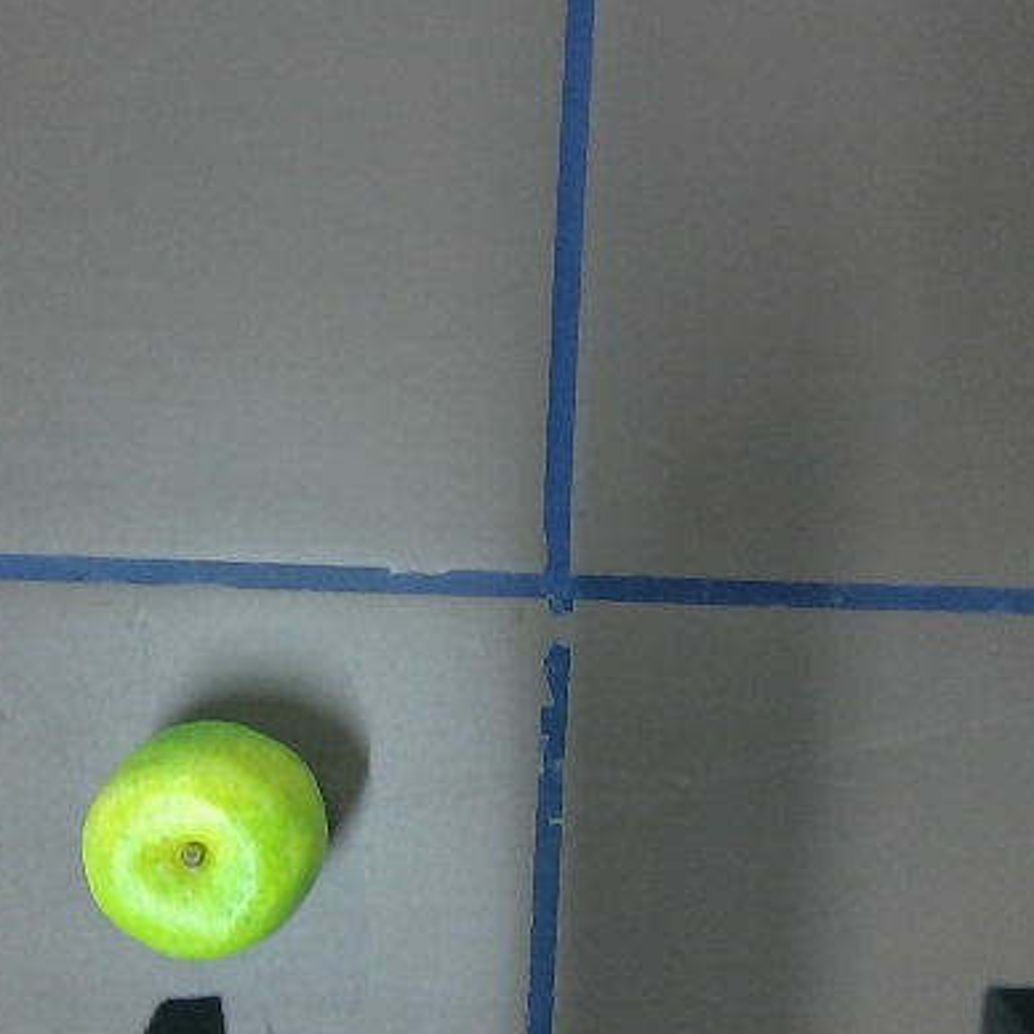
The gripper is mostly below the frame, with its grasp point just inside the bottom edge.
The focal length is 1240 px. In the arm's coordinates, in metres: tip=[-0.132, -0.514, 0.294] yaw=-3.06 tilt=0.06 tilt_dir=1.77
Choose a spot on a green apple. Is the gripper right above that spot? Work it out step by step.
Green apple: pixel (206, 840)
Going straight down, the gripper lands at: (533, 588)
Offset right in the picture ≈ -0.111 m
Offset up in the picture ≈ -0.069 m
Picture right, in the arm's axes = (cos(yaw), sin(yaw)) = (cos(-3.06), sin(-3.06)) = (-0.997, -0.082)
Picture up, in the arm's axes = (-sin(yaw), cos(yaw)) = (0.082, -0.997)
Move = offset right × picture right + offset up × picture up = -0.111 × (-0.997, -0.082) + (-0.069) × (0.082, -0.997) = (0.105, 0.078) m
Goal = tip + move = (-0.132, -0.514) + (0.105, 0.078) = (-0.027, -0.436) m
Distance to move = √(0.105² + 0.078²) = 0.131 m
Lined up (within 0.02 m)? 0.131 ≥ 0.02, so no
